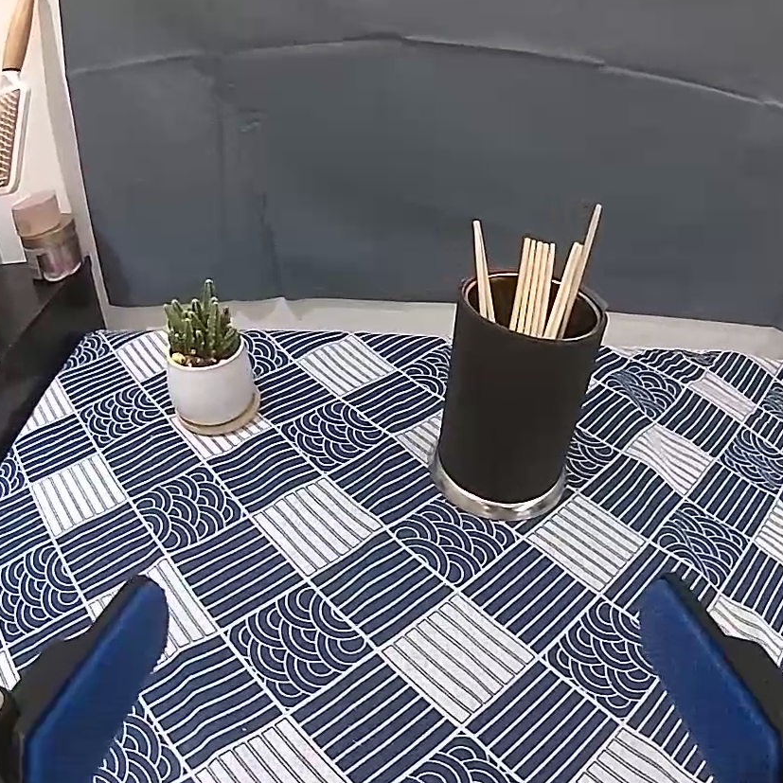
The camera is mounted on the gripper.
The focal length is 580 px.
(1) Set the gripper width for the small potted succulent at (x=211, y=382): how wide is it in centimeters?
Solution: 7.0
